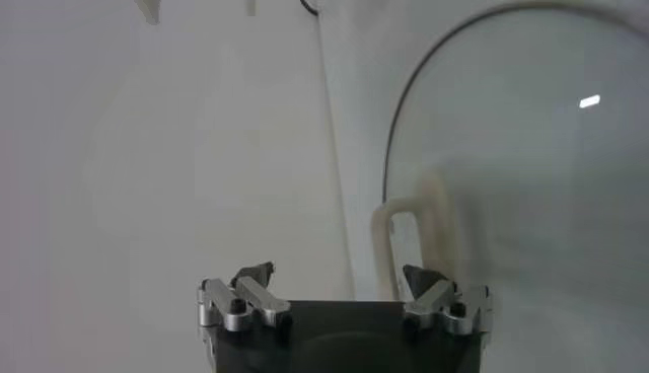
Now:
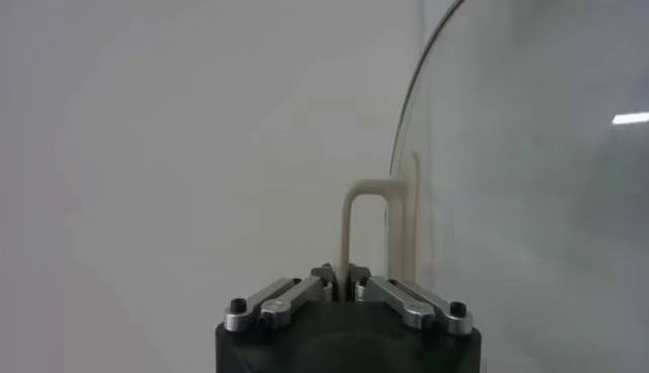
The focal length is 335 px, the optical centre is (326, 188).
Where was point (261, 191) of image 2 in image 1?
[155, 269]
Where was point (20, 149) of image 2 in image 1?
out of view
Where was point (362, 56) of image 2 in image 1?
[262, 120]
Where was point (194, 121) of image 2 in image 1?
[71, 194]
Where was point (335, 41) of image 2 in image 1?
[233, 106]
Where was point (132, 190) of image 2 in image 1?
out of view
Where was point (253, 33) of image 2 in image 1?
[143, 99]
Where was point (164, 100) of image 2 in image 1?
[32, 173]
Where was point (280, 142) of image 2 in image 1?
[177, 212]
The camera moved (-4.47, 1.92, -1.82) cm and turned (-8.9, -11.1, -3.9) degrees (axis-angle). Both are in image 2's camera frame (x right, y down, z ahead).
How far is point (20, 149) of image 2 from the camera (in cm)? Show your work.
Same point in image 1: out of view, so can't triangulate
Depth by eye: about 51.3 cm
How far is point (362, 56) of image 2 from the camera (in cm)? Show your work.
Same point in image 1: (262, 120)
Lens distortion: small
Corrected for the turn = (262, 120) rotated by (8.9, 11.1, 3.9) degrees = (333, 63)
Shift in x = 333 - 362 = -29 px
Pixels from centre = 333 - 326 = 7 px
Depth = (focal length * move right - pixels from centre * move ahead) / shift = (335 * (-4.47) - 7 * (-1.82)) / (-29) = (-1497.45 - (-12.74)) / (-29) = -1484.71 / (-29) = 51.2 cm
